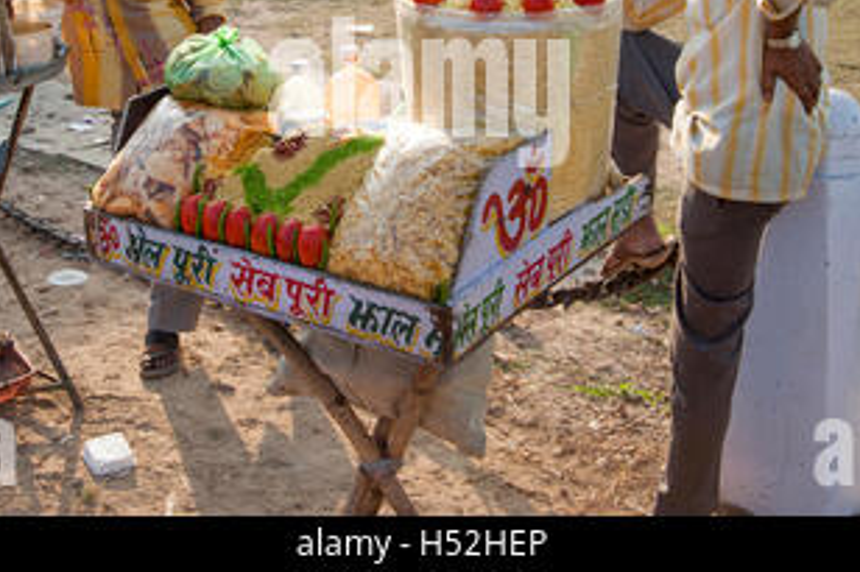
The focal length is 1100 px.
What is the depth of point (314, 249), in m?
2.16
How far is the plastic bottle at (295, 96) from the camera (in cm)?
257.3
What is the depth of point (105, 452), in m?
3.18
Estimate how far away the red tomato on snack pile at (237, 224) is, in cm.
225.1
